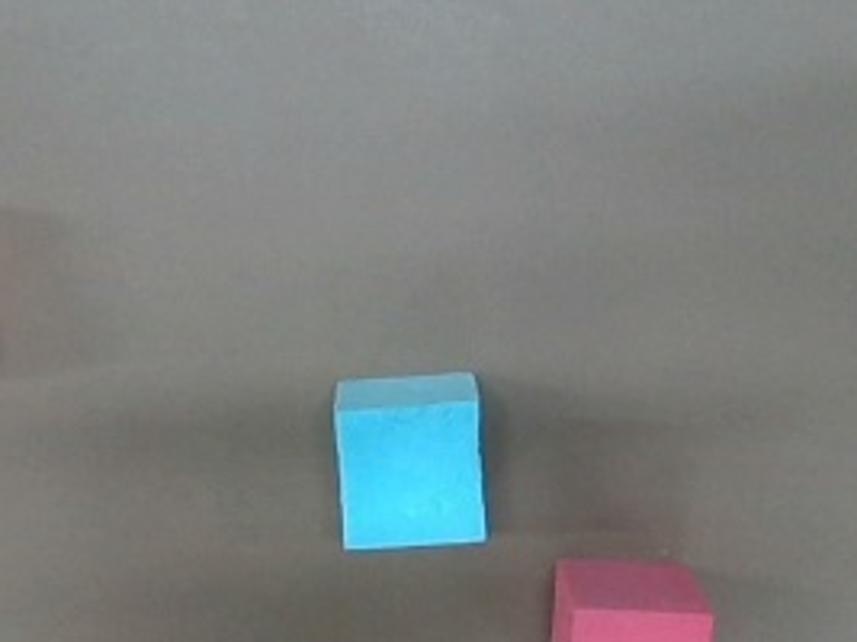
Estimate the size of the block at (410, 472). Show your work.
Physical span ~ 7.0 cm
Opposite edges: (404, 379), (415, 546)
Span in the image = sqrt((415 - 404)**2 + (546 - 379)**2) = 167 px
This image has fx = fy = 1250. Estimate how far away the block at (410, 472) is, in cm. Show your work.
Depth = focal length * physical span / span in the image = 1250 * 7.0 / 167 = 52.4 cm
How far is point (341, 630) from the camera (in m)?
0.589
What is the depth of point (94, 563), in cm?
58.6
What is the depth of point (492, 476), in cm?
56.8
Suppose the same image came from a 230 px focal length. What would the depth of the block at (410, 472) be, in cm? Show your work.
Depth = focal length * physical span / span in the image = 230 * 7.0 / 167 = 9.6 cm
